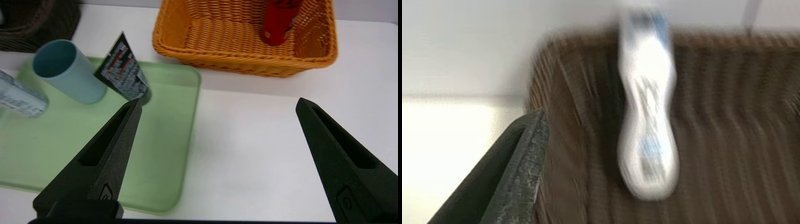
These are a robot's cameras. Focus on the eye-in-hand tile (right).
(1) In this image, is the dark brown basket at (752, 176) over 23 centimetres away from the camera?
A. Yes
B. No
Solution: A.
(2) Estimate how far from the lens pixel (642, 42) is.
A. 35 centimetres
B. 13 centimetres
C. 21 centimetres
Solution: A.
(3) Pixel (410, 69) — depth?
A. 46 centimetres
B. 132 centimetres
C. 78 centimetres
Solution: A.
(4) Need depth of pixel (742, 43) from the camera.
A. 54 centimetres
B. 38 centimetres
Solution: B.
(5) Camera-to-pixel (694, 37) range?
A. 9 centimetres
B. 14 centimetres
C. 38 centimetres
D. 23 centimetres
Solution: C.
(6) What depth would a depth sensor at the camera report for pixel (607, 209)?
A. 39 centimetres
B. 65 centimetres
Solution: A.
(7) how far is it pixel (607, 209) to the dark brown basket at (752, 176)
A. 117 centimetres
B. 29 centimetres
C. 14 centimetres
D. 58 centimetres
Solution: C.
